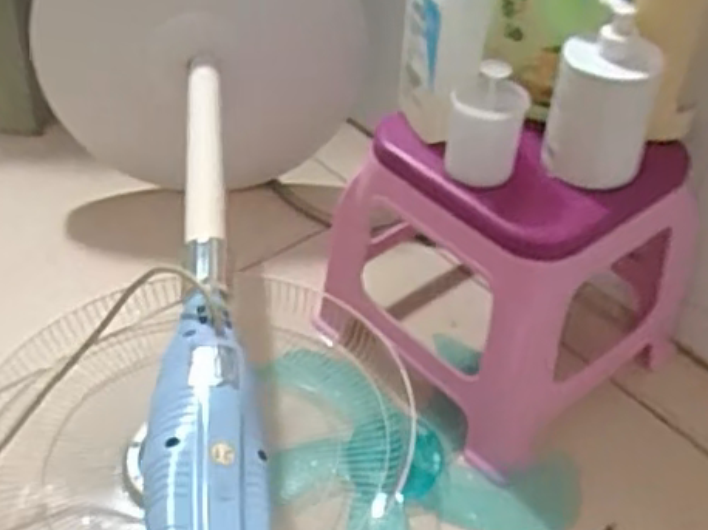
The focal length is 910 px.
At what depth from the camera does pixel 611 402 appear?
3.047ft

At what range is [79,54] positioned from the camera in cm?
119.2

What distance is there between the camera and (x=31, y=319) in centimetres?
100.9

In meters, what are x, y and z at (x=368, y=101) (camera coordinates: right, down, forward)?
(0.019, -0.214, 1.194)

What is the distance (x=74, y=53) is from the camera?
1193mm

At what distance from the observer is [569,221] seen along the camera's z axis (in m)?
0.768

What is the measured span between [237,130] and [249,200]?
0.095m

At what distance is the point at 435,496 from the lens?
0.864 metres

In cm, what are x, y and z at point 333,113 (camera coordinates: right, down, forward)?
(-2.8, -20.1, 120.9)

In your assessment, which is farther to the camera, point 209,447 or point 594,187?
point 594,187

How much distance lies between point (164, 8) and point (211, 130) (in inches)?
6.13

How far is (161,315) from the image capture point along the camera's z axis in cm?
101.8

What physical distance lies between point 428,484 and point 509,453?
0.335 feet

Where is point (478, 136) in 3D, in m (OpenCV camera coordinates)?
(0.105, -0.108, 0.771)

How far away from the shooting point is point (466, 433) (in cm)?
91.5

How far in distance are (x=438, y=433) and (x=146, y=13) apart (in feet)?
1.987

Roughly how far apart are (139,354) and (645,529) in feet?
1.814

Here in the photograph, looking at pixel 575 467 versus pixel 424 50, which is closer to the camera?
pixel 424 50

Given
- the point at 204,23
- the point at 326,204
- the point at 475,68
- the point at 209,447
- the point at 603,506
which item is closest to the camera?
the point at 209,447

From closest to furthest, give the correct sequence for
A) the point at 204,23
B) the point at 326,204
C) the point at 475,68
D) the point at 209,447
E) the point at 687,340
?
the point at 209,447, the point at 475,68, the point at 687,340, the point at 204,23, the point at 326,204

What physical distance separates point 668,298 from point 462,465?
0.270 meters

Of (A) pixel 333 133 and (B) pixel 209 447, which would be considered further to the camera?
(A) pixel 333 133

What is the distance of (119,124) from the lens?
1.268 metres
